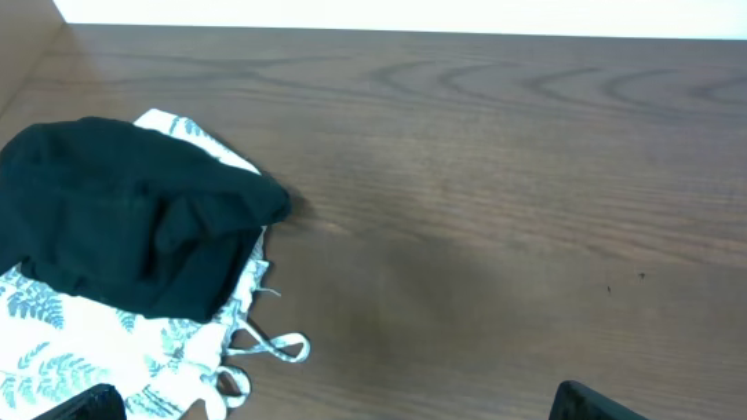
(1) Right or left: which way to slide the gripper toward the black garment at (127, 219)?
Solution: Left
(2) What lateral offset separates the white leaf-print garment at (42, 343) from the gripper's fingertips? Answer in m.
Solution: Left: 0.237 metres
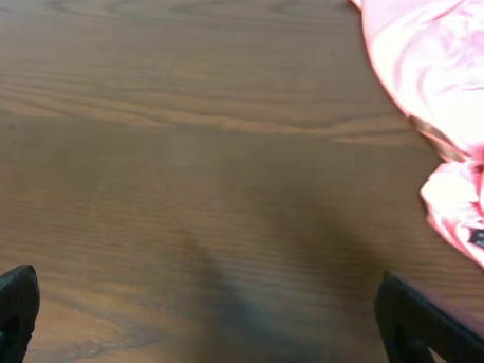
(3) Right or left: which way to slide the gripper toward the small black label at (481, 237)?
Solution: Right
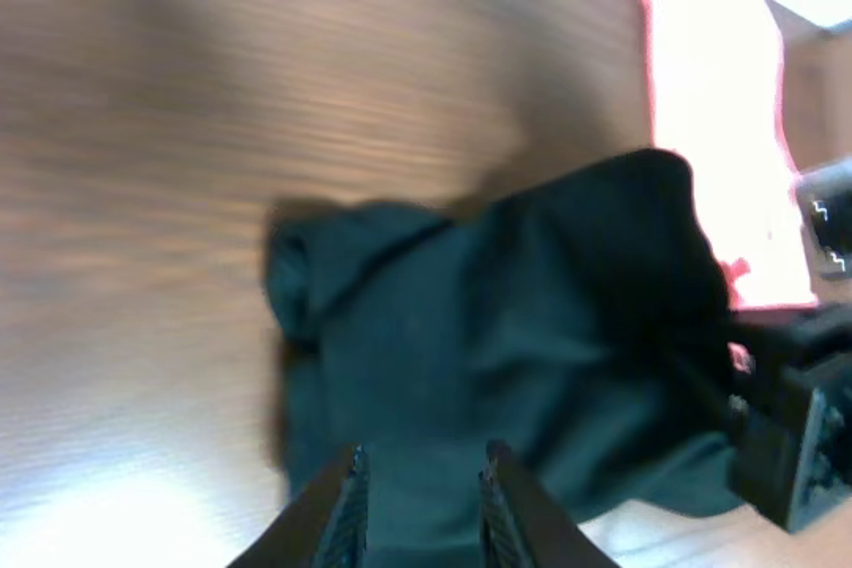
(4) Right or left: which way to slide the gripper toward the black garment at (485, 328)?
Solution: Right
